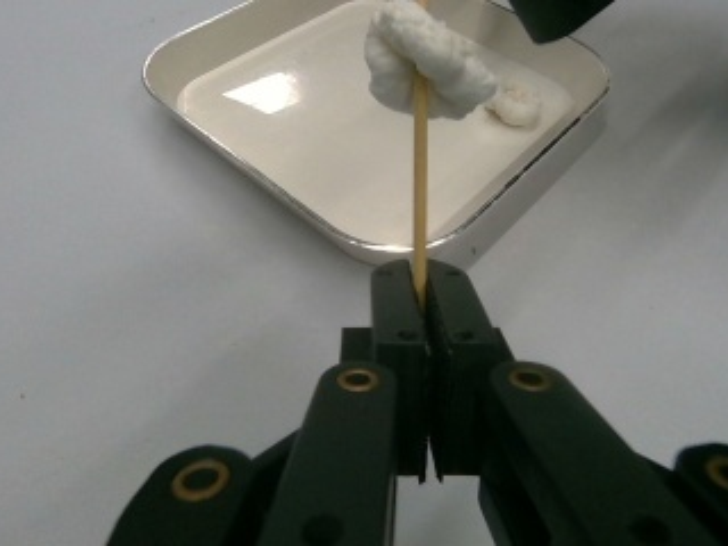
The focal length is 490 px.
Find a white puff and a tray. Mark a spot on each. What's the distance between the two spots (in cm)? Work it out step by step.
White puff: pixel (408, 42), depth ≈ 8.9 cm
Tray: pixel (258, 76), depth ≈ 21.8 cm
Difference in the image plane ≈ 7.1 cm
Depth difference = 21.8 - 8.9 = 12.9 cm
Straight-line distance = √(difference in the image plane² + depth difference²) = √(7.1² + 12.9²) = 14.7 cm
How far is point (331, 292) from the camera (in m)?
0.16
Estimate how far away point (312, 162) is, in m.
0.19
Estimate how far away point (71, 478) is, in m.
0.12
